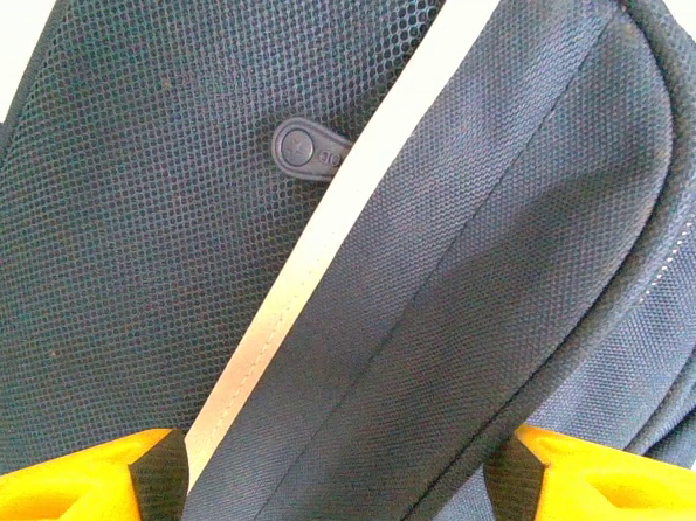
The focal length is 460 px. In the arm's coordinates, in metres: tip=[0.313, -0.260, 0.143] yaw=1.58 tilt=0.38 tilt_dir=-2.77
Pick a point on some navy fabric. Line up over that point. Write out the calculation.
Navy fabric: at (440, 293)
Spot straight below the gripper: (343, 416)
Gap right in the picture: about 0.022 m
Gap up in the picture: about 0.031 m
Picture right, in the arm's axes = (cos(yaw), sin(yaw)) = (cos(1.58), sin(1.58)) = (-0.009, 1.000)
Picture up, in the arm's axes = (-sin(yaw), cos(yaw)) = (-1.000, -0.009)
Move = gap right * picture right + gap up * picture up = 0.022 * (-0.009, 1.000) + 0.031 * (-1.000, -0.009) = (-0.031, 0.022) m
Goal = tip + move = (0.313, -0.260) + (-0.031, 0.022) = (0.282, -0.238) m
Distance to move = sqrt((-0.031)^2 + 0.022^2) = 0.038 m
Lined up to begin with (within 0.02 m)? 0.038 >= 0.02, so no
